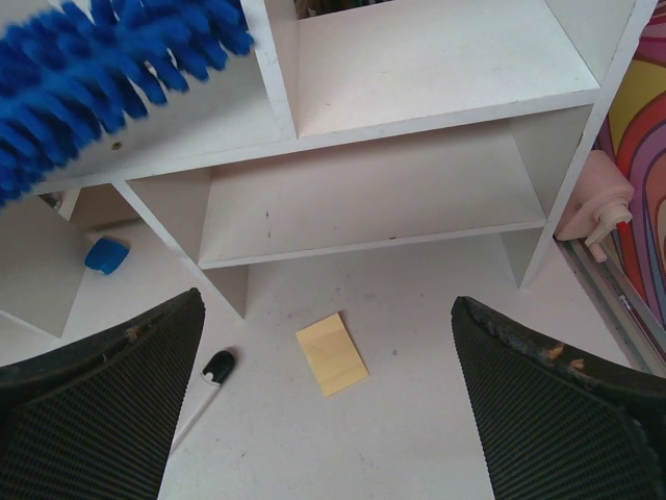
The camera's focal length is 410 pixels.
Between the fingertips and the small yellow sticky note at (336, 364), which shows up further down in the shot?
the small yellow sticky note at (336, 364)
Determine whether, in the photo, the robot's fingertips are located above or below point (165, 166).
below
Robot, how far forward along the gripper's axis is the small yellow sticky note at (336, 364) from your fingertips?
4.1 inches
